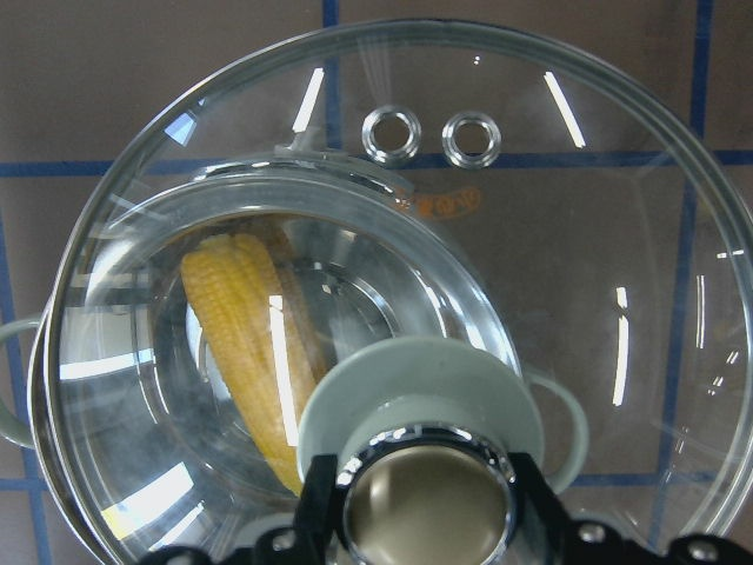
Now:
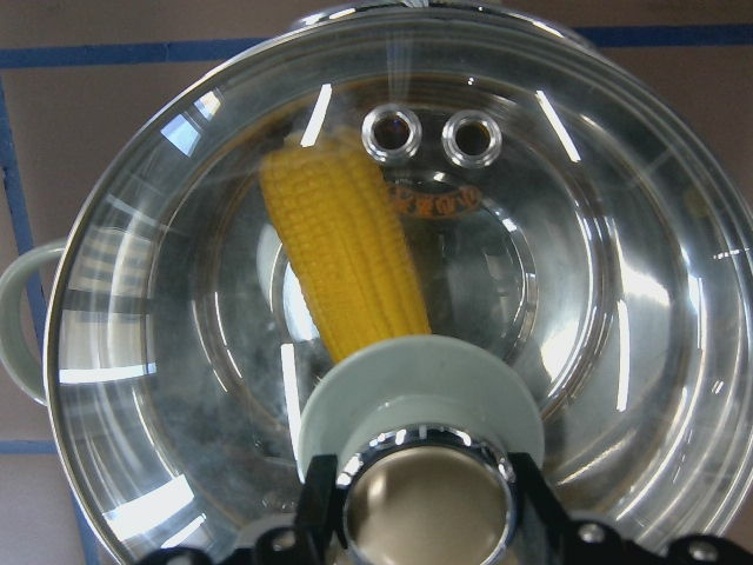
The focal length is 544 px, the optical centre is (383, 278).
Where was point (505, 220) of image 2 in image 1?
[375, 298]
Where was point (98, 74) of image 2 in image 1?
[72, 183]
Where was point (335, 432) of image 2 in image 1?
moved
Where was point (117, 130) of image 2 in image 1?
[85, 224]
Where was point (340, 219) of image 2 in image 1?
[234, 302]
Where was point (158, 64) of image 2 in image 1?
[119, 176]
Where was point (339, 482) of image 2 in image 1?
moved
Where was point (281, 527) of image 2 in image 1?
on the gripper
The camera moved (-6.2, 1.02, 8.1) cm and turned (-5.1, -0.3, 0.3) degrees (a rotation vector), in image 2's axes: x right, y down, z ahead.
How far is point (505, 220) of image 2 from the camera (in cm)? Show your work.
Same point in image 1: (375, 298)
Lens distortion: small
Corrected for the turn = (375, 298) rotated by (5.1, 0.3, -0.3) degrees = (378, 250)
Parallax in x = 378 − 505 = -127 px
Pixels from centre = 378 − 383 = -5 px
Depth = (focal length × move right − pixels from centre × move ahead) ÷ parallax = (544 × (-6.2) − (-5) × 8.1) ÷ (-127) = (-3372.8 − (-40.5)) ÷ (-127) = -3332.3 ÷ (-127) = 26.2 cm
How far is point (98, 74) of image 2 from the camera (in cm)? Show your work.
Same point in image 1: (72, 183)
Lens distortion: small
Corrected for the turn = (72, 183) rotated by (5.1, 0.3, -0.3) degrees = (69, 134)
Parallax in y = 134 − 74 = 60 px
Pixels from centre = 134 − 278 = -144 px
Depth = (focal length × move down − pixels from centre × move ahead) ÷ parallax = (544 × 1.02 − (-144) × 8.1) ÷ 60 = (554.88 − (-1166.4)) ÷ 60 = 1721.28 ÷ 60 = 28.7 cm
